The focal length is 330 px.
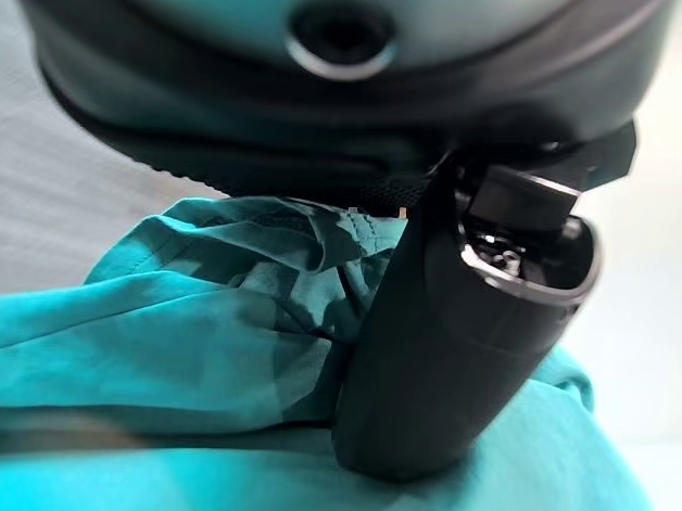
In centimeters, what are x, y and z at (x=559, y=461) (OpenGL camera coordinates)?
(5.6, -5.3, -7.9)

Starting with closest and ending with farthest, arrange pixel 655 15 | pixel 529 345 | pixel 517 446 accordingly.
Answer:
pixel 655 15
pixel 529 345
pixel 517 446

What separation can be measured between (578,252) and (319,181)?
5.4 cm

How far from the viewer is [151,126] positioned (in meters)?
0.058

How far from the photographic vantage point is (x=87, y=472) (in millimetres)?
86

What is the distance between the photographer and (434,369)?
0.214ft

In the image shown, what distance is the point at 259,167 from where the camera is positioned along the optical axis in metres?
0.069

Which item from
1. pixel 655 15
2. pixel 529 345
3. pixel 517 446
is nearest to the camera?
pixel 655 15

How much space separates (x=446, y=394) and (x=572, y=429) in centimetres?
5.0

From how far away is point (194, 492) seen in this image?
0.259ft

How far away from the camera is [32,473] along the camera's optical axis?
8.8 cm

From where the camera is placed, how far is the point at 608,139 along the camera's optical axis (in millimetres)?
57

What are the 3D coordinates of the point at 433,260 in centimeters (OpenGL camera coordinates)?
(1.7, -0.1, -6.1)

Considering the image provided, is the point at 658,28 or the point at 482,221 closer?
the point at 658,28

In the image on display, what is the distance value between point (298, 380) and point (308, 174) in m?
0.050

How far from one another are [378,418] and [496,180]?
2.24 inches

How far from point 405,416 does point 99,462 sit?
0.269ft

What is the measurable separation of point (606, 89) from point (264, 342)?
0.082 meters

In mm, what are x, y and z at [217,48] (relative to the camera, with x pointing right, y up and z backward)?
(-16, 26, -44)

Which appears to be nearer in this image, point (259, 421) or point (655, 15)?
point (655, 15)

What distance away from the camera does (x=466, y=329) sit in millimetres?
59

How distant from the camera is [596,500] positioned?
0.246ft

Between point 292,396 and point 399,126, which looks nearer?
point 399,126
